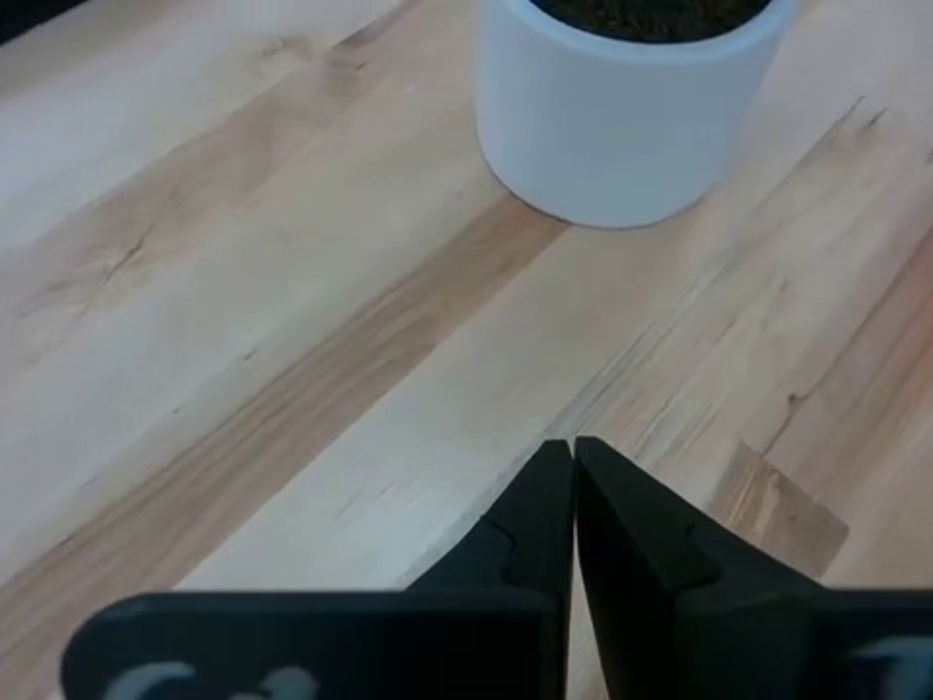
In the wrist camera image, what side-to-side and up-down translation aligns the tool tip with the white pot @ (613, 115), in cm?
1.8 centimeters right, 5.9 centimeters up.
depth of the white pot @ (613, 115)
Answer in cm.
18.2 centimeters.
